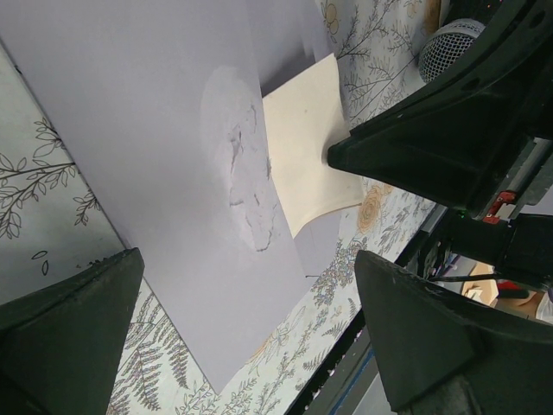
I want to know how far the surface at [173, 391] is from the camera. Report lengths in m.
0.19 meters
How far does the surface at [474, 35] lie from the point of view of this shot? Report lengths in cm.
28 centimeters
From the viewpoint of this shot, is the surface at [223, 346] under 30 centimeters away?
yes
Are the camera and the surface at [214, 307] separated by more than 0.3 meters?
no
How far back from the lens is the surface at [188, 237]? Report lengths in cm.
17 centimeters
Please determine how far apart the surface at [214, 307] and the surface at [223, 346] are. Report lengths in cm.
3 centimeters
